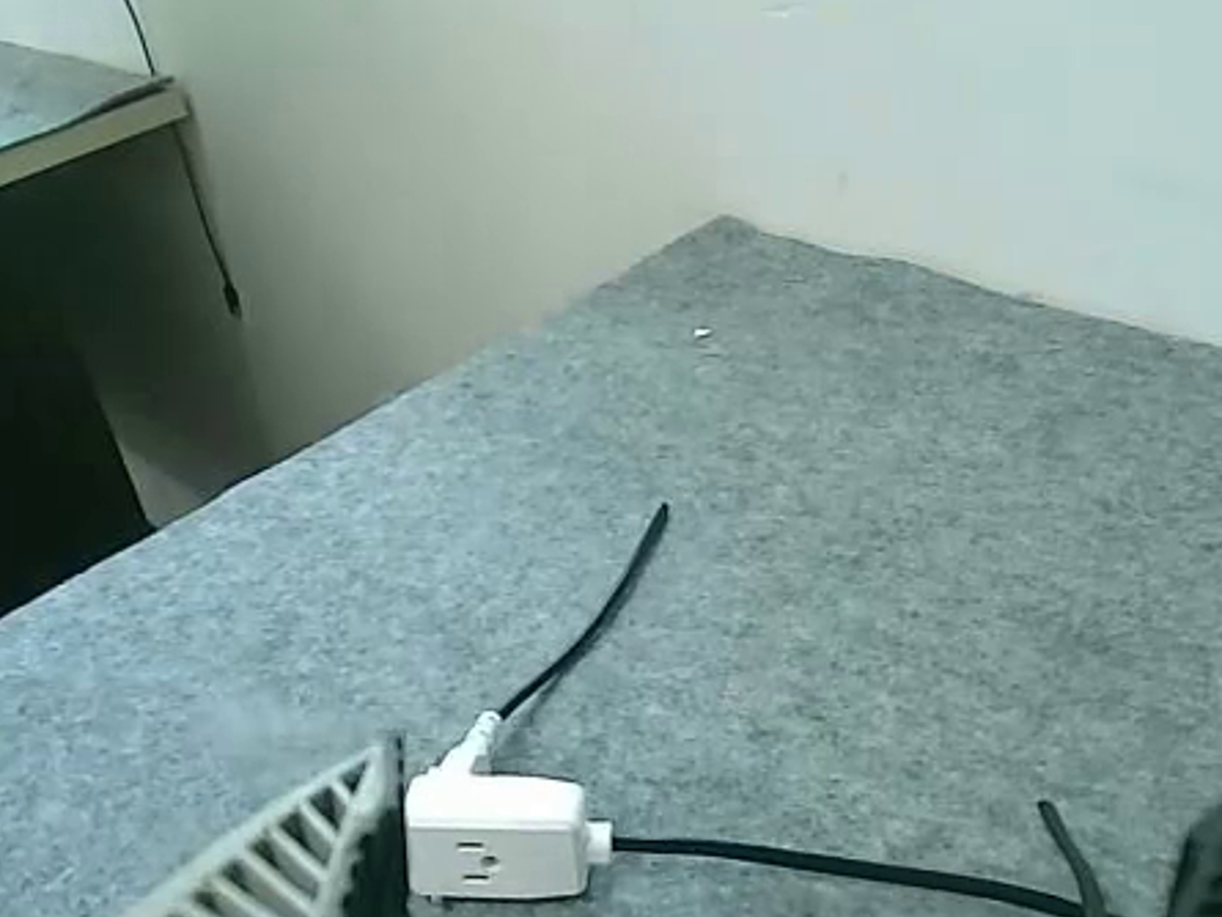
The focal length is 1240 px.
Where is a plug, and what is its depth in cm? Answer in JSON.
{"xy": [490, 838], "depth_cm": 32.1}
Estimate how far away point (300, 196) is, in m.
0.987
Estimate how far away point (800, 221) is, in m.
0.635
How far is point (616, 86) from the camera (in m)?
0.681
